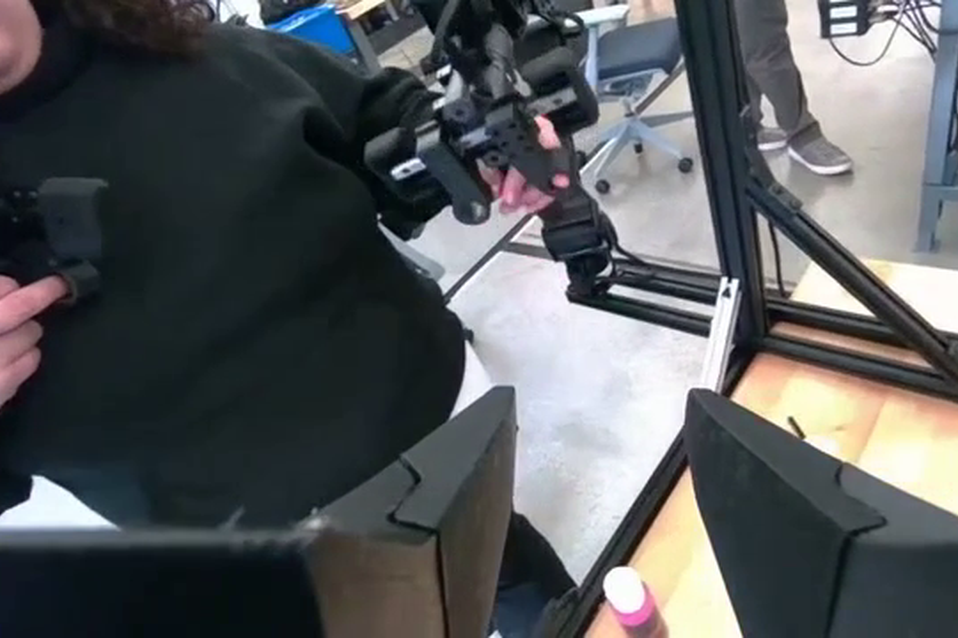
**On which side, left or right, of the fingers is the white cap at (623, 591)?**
right

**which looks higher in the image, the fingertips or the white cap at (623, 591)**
the fingertips

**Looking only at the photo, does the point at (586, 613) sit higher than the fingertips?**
no

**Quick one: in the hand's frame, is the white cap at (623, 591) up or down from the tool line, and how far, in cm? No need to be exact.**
down by 29 cm

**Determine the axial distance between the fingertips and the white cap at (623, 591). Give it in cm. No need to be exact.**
23 cm

